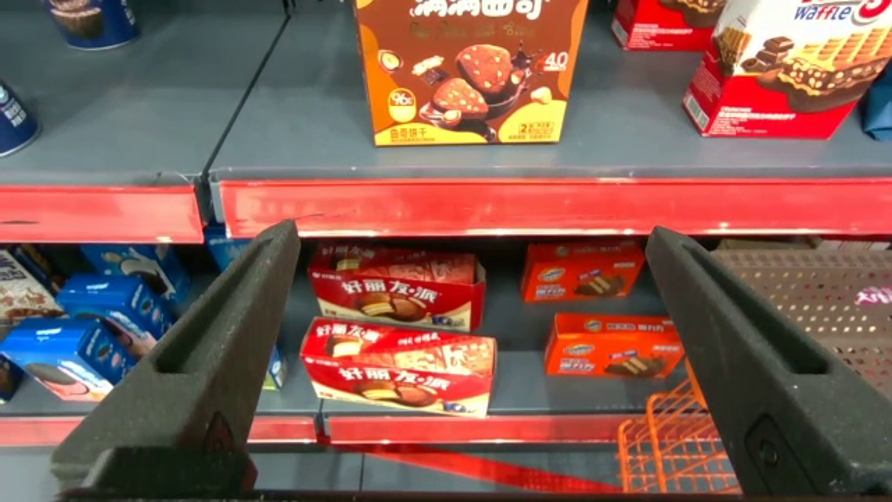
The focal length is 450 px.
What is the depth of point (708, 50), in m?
0.318
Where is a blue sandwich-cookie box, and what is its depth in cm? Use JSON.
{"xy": [144, 260], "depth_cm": 58.8}
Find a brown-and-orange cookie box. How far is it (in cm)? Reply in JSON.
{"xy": [423, 370], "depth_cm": 50.7}
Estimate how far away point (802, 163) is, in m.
0.304
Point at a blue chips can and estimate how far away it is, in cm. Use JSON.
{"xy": [98, 21], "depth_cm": 39.7}
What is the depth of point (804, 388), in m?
0.071
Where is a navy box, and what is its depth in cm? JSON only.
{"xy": [113, 299], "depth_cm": 54.3}
